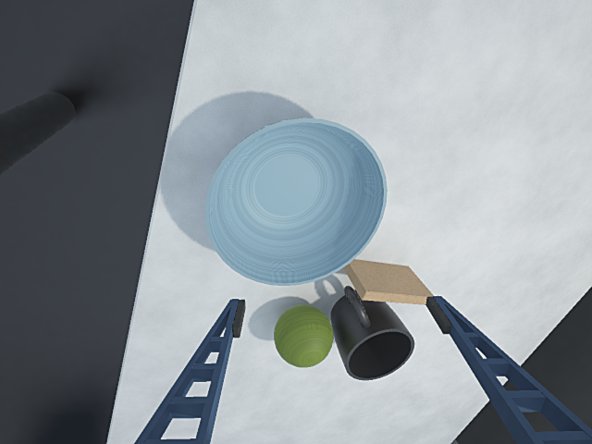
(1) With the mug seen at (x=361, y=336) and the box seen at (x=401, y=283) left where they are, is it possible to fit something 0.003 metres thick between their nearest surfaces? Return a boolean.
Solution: true
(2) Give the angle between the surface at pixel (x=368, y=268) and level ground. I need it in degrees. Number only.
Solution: 90
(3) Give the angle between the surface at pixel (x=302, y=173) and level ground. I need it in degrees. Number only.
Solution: 0
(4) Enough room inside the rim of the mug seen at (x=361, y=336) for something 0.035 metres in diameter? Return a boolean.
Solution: true
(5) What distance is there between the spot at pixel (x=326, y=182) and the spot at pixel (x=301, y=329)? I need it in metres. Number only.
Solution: 0.153
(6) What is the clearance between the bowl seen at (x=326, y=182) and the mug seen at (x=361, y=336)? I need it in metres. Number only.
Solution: 0.052
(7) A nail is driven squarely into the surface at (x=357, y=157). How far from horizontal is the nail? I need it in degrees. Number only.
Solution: 27
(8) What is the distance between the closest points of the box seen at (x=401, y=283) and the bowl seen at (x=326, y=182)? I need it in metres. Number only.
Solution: 0.042
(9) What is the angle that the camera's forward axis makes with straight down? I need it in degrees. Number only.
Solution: 33
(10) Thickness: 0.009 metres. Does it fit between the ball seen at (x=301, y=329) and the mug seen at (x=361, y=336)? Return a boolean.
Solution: false
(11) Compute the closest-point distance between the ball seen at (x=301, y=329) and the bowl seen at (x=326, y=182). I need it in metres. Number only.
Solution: 0.064
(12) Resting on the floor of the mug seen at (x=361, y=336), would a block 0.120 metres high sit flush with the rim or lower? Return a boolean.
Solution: false
